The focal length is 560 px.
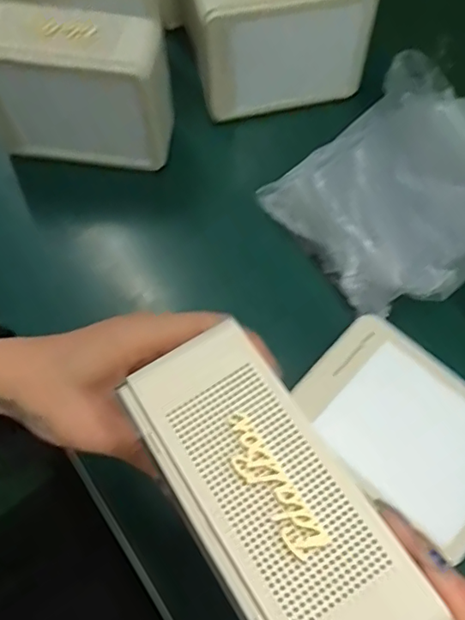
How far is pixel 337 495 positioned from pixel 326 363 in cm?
17.7

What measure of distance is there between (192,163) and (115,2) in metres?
0.141

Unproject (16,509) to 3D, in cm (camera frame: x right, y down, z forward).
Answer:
(-26.9, 25.1, 69.5)

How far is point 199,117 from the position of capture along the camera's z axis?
20.11 inches

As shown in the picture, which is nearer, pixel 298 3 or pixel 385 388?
pixel 385 388

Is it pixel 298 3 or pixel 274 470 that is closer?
pixel 274 470

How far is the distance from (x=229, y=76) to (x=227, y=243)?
162 millimetres

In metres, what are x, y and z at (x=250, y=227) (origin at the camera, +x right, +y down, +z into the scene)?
(0.019, -0.082, 0.569)

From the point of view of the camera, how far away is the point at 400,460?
33.7cm

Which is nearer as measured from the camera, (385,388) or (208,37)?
(385,388)

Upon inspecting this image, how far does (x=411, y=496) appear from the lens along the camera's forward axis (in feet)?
1.078

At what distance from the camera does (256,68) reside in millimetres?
467

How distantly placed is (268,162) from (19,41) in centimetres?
23.0

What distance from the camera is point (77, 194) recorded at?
1.722ft

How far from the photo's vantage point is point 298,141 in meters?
0.530

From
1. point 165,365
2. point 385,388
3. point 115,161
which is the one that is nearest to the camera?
point 165,365

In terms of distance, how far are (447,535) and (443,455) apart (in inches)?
1.86

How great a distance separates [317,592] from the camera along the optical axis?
0.171 meters

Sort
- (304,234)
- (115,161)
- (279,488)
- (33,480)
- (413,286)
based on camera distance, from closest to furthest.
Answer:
(279,488), (413,286), (304,234), (115,161), (33,480)

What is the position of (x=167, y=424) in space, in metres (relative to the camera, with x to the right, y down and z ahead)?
(-0.024, 0.043, 0.205)

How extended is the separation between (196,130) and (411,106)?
187mm

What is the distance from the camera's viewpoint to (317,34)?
1.477 feet

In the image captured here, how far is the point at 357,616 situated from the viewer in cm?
16.4
